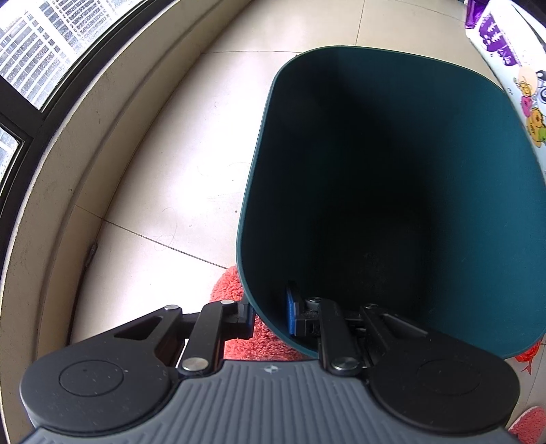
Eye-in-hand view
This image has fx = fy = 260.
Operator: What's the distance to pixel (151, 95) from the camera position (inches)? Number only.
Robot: 21.9
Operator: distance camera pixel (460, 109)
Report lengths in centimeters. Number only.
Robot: 18.4
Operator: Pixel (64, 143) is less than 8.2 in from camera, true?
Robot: no
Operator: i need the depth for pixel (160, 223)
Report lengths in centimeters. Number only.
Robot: 49.0
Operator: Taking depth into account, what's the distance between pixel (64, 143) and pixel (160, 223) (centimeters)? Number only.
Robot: 28.4
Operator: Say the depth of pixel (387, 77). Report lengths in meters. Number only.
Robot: 0.190
